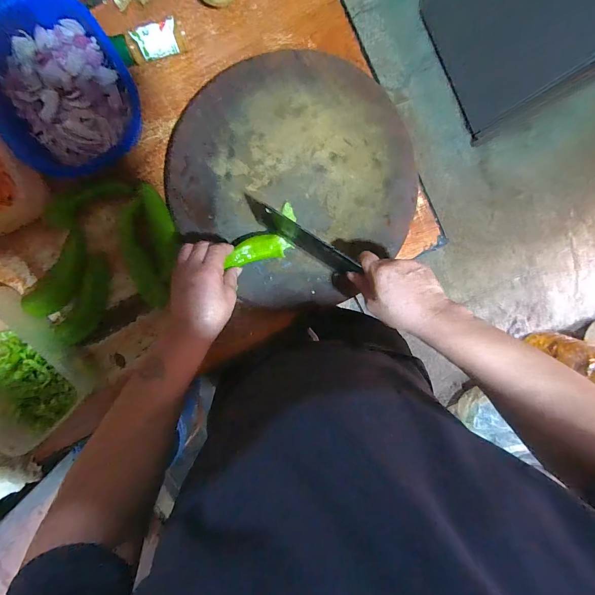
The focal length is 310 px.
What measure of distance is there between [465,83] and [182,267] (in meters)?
1.474

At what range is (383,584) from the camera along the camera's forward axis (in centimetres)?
16.2

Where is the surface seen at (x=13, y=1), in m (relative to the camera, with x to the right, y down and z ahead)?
(-0.343, -0.358, 0.375)

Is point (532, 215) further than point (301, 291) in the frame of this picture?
Yes

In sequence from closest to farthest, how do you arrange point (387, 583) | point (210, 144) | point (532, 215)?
1. point (387, 583)
2. point (210, 144)
3. point (532, 215)

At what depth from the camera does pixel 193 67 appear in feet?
1.486

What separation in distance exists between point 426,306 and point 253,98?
36.2 cm

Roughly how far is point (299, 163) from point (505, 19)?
4.190 ft

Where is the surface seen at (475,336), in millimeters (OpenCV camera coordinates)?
(191, 42, 333)

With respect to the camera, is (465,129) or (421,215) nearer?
(421,215)

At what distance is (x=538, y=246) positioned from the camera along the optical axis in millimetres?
1411

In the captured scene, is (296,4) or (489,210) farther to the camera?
(489,210)

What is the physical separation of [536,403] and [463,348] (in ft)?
0.256

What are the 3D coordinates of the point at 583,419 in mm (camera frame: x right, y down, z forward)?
(251, 107, 273)

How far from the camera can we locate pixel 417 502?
0.187 meters

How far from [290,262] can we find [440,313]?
22.5 centimetres

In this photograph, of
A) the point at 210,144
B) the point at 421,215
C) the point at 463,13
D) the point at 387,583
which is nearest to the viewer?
the point at 387,583

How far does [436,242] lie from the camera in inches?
20.74

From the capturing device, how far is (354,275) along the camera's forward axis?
1.360 ft

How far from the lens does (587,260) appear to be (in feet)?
4.787

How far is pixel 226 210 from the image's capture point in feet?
1.489

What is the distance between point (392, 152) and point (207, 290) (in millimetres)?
332

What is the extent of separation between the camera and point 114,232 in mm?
470
